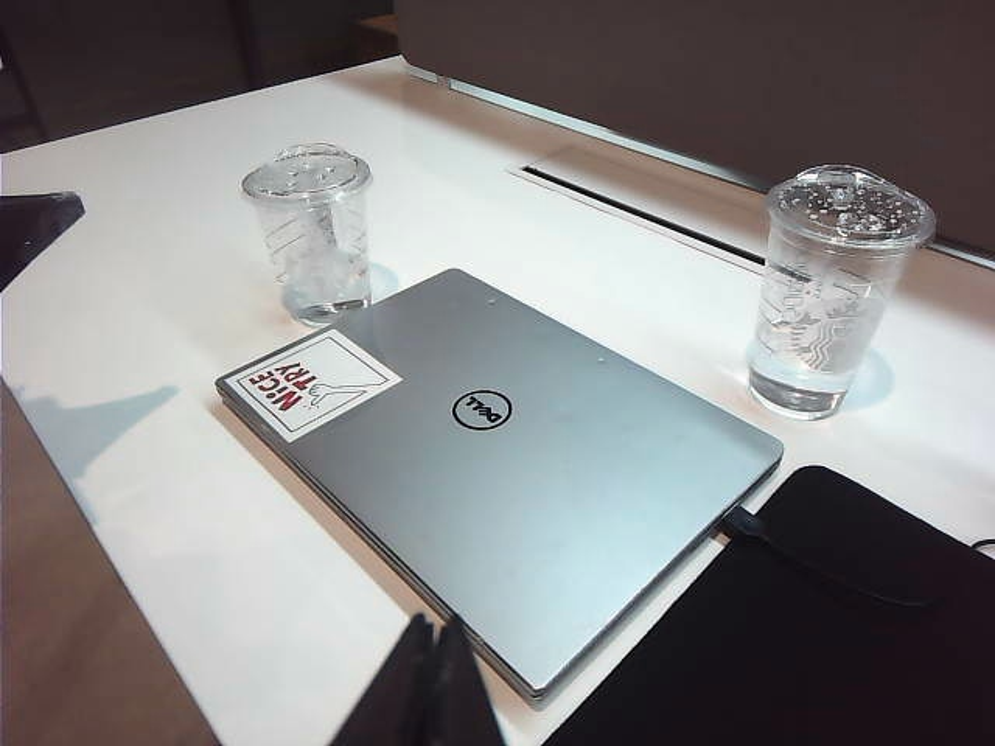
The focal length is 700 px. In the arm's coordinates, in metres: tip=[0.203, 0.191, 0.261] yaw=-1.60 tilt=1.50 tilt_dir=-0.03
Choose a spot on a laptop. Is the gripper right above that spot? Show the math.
Laptop: pixel (513, 465)
Spot straight below the gripper: below the picture
Offset right in the picture ≈ 0.011 m
Offset up in the picture ≈ 0.263 m
Picture right, in the arm's axes = (cos(yaw), sin(yaw)) = (cos(-1.60), sin(-1.60)) = (-0.029, -1.000)
Picture up, in the arm's axes = (-sin(yaw), cos(yaw)) = (1.000, -0.029)
Move = offset right × picture right + offset up × picture up = 0.011 × (-0.029, -1.000) + 0.263 × (1.000, -0.029) = (0.263, -0.019) m
New position = tip + move = (0.203, 0.191) + (0.263, -0.019) = (0.466, 0.172) m
Length of the move = √(0.263² + (-0.019)²) = 0.264 m
Lined up (within 0.02 m)? 0.264 ≥ 0.02, so no
